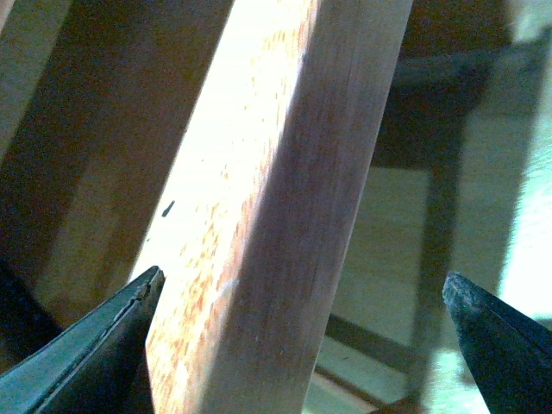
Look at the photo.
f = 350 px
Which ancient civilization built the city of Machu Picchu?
Machu Picchu was built by the Inca civilization in what is now Peru.

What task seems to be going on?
Reaching for or gripping a brown, straight-edged object

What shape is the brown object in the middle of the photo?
Long and straight-edged, like a bar

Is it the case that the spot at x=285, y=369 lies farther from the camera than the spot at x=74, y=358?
yep

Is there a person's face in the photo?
No, there is no face in view.

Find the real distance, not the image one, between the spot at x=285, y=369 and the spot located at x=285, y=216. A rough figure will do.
About 0.04 m apart.

